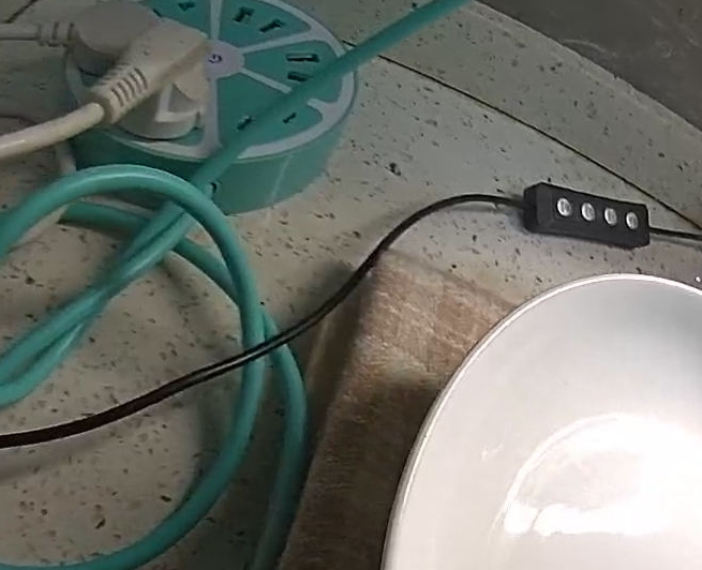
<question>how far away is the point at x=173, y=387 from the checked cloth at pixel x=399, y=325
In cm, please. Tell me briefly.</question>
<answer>Estimated: 7.0 cm.</answer>
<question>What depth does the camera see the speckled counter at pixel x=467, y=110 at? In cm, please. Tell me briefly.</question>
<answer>Somewhere near 32.5 cm.</answer>
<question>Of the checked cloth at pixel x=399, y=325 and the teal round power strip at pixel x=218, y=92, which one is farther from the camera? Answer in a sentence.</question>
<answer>The teal round power strip lies farther out.</answer>
